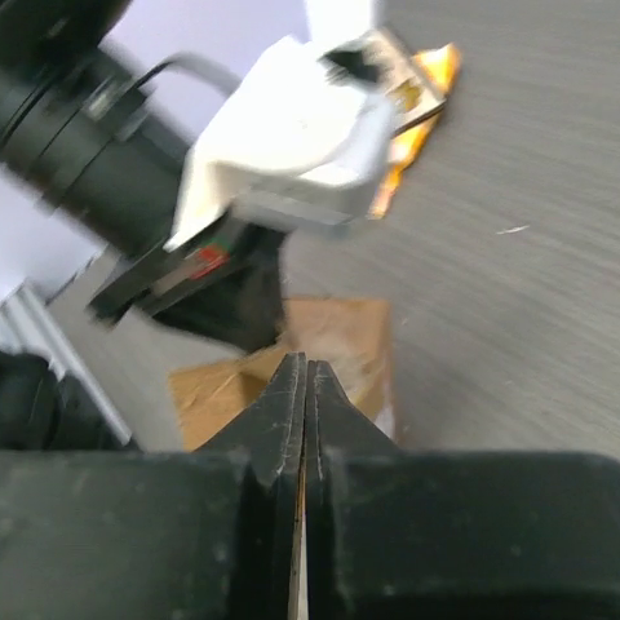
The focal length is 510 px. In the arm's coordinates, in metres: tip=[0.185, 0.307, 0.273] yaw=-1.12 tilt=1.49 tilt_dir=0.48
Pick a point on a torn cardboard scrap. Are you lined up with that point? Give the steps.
Torn cardboard scrap: at (342, 332)
Going straight down, the gripper lands at: (451, 536)
Offset right in the picture ≈ -0.025 m
Offset up in the picture ≈ 0.086 m
Picture right, in the arm's axes = (cos(yaw), sin(yaw)) = (cos(-1.12), sin(-1.12)) = (0.436, -0.900)
Picture up, in the arm's axes = (-sin(yaw), cos(yaw)) = (0.900, 0.436)
Move = offset right × picture right + offset up × picture up = -0.025 × (0.436, -0.900) + 0.086 × (0.900, 0.436) = (0.067, 0.060) m
Target = tip + move = (0.185, 0.307) + (0.067, 0.060) = (0.252, 0.367) m
Length of the move = √(0.067² + 0.060²) = 0.090 m
Lined up (within 0.02 m)? 0.090 ≥ 0.02, so no
